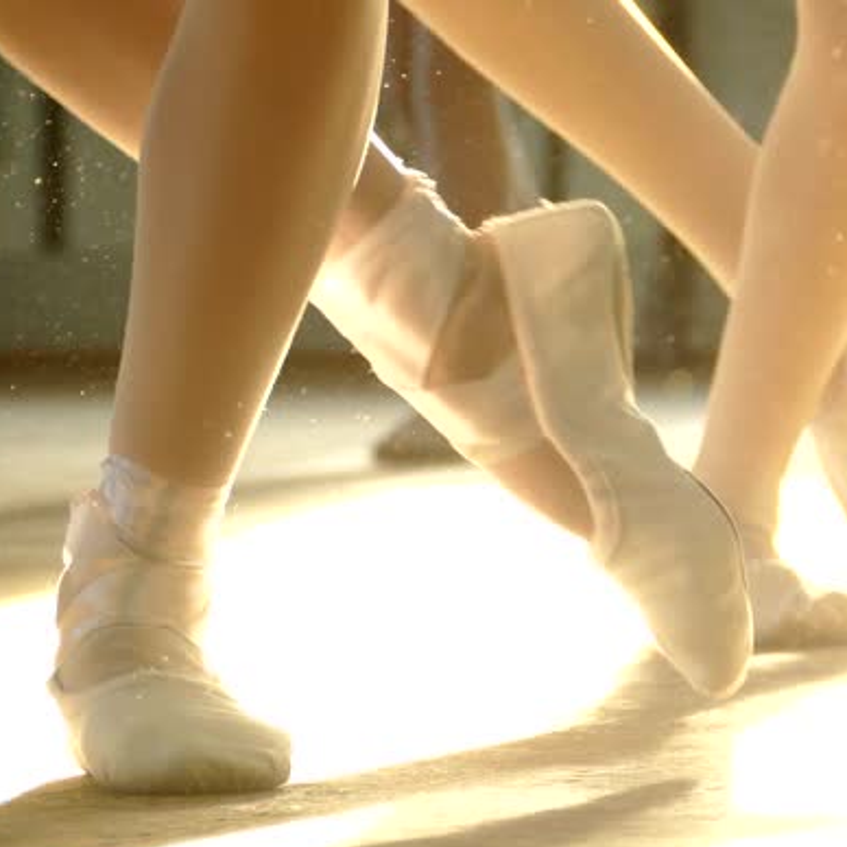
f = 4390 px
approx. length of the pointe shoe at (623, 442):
0.2 metres
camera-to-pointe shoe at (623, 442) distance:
1.9 metres
